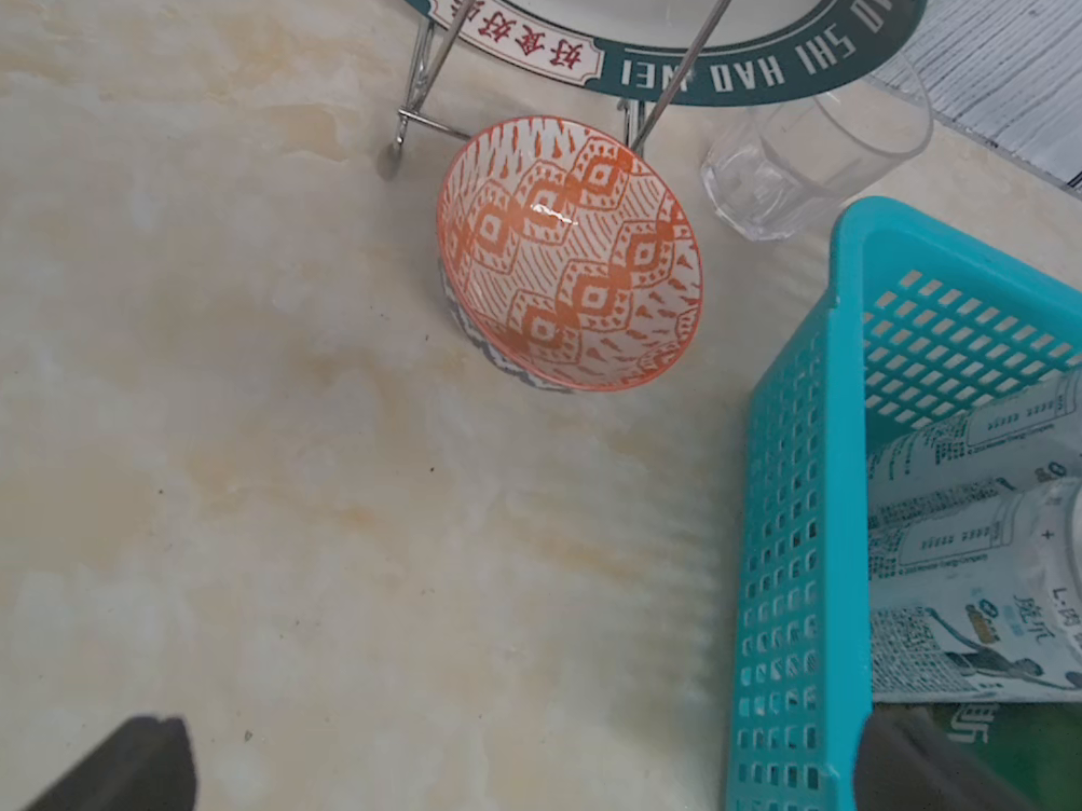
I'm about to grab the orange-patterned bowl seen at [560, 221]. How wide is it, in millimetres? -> 110 mm
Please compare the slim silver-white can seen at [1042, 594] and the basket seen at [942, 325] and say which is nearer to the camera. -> The slim silver-white can
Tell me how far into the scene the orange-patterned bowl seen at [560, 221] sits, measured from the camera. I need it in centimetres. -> 33.6 cm
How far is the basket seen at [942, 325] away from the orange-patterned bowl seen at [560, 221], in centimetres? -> 17.3 cm
